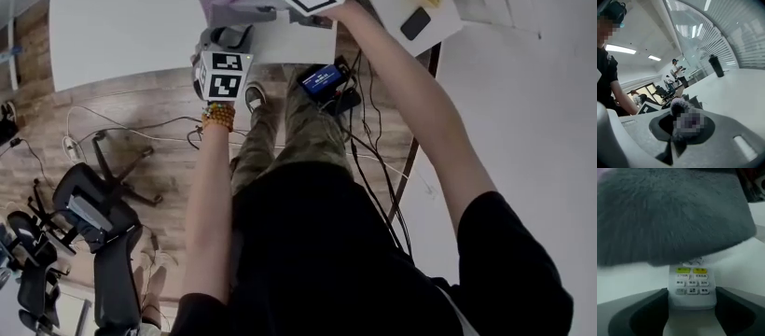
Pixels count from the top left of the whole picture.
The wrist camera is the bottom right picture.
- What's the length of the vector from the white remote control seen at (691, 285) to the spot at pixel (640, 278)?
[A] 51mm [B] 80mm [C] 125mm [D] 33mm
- [B] 80mm
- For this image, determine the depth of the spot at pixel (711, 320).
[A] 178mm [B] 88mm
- [B] 88mm
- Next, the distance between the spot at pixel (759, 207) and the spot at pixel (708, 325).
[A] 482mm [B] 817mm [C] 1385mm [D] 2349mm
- [B] 817mm
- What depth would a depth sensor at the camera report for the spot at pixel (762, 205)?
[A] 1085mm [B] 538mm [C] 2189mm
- [B] 538mm
